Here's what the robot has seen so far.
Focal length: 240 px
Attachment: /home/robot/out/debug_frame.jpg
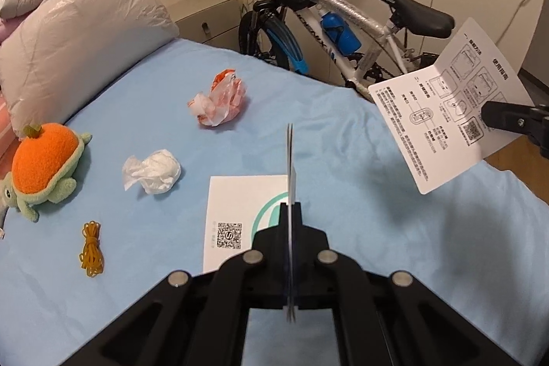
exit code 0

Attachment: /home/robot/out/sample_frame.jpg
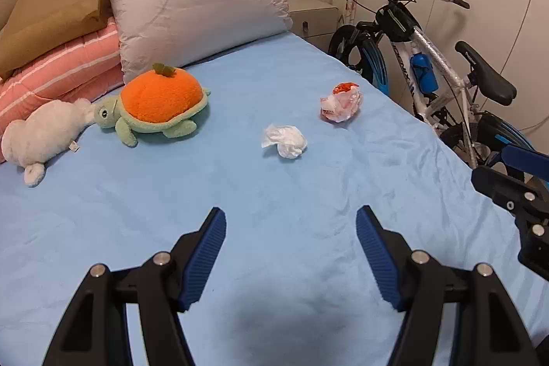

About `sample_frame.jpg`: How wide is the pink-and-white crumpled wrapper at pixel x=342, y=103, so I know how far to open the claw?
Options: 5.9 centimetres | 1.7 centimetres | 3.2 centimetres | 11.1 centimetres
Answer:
5.9 centimetres
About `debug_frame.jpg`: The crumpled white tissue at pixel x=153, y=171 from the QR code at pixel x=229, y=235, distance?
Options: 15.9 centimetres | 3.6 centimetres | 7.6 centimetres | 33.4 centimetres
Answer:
15.9 centimetres
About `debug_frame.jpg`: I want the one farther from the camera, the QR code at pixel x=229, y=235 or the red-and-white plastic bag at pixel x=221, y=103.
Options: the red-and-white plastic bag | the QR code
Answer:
the red-and-white plastic bag
